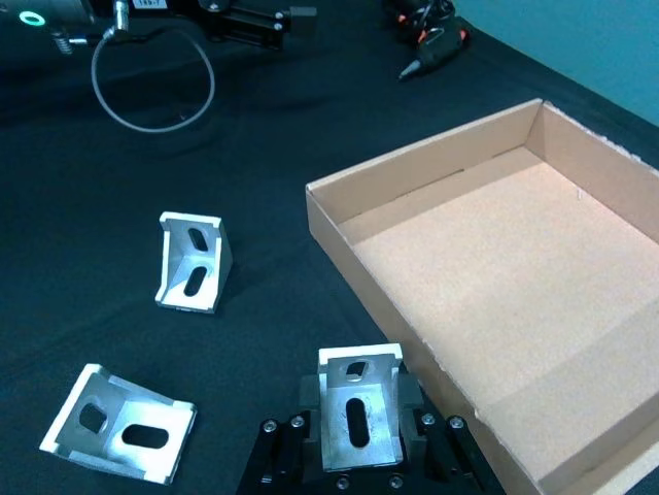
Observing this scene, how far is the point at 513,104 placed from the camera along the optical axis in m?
0.374

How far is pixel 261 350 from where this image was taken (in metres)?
0.220

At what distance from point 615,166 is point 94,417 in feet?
1.131

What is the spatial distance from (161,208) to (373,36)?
32.2 cm

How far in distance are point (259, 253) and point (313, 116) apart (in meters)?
0.159

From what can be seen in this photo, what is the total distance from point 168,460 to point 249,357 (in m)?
0.060

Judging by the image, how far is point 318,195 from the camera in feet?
0.815

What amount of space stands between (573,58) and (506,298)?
330 mm

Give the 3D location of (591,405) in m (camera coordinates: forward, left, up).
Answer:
(0.198, -0.130, -0.078)

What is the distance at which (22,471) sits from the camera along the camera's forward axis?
0.600 feet

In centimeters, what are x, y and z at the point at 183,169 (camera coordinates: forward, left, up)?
(31.5, 11.3, 6.1)

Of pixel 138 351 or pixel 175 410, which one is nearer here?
pixel 175 410

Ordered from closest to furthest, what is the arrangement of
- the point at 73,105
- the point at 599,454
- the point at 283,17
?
the point at 599,454, the point at 283,17, the point at 73,105

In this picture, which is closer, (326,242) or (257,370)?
(257,370)

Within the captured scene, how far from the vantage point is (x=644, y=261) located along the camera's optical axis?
0.258 m

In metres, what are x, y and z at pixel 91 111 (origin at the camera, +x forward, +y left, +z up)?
(0.365, 0.215, 0.124)

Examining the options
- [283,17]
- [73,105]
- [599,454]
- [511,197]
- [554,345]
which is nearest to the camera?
[599,454]

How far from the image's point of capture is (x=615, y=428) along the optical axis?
7.51 inches

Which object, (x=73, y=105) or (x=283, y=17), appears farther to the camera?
(x=73, y=105)

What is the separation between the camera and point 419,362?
0.631ft

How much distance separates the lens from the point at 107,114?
0.361m

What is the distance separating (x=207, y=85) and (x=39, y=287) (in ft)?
0.789

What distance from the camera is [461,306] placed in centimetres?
23.5
